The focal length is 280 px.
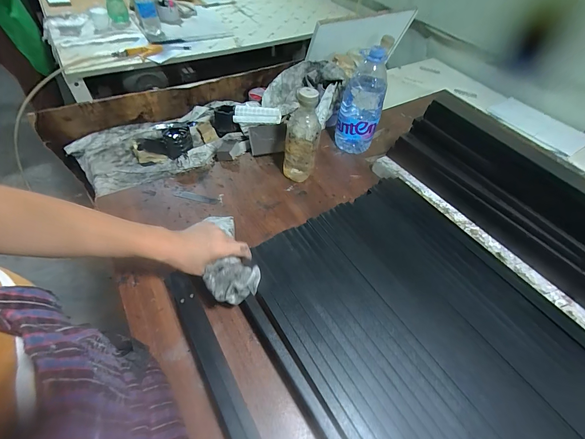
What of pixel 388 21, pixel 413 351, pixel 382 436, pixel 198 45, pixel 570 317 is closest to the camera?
pixel 382 436

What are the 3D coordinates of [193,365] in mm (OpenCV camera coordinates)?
(-150, 222, 431)

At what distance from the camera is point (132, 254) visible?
39.7 cm

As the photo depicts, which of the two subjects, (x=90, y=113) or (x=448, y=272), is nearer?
(x=448, y=272)

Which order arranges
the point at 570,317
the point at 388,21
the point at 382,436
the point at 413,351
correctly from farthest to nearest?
the point at 388,21
the point at 570,317
the point at 413,351
the point at 382,436

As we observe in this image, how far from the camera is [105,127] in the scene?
0.74 meters

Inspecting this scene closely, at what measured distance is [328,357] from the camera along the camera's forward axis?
16.22 inches

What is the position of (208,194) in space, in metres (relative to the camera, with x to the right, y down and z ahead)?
(-0.188, -0.056, 0.640)

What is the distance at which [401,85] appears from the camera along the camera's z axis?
97.8cm

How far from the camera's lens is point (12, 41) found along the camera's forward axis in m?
1.43

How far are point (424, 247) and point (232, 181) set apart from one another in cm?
44.1

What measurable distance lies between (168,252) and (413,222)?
0.46m

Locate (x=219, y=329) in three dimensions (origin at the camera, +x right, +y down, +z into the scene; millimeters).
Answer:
(-119, 179, 462)

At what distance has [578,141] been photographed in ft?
2.79

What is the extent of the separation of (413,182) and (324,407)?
0.49 meters

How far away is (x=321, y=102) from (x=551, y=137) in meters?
0.73

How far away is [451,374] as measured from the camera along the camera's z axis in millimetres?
416

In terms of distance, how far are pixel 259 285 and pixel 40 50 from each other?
6.121ft

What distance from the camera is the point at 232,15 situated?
3.639 ft

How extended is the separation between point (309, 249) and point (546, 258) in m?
0.43

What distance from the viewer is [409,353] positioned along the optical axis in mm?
427

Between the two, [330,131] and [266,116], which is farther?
[330,131]

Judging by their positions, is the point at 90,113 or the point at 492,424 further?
the point at 90,113
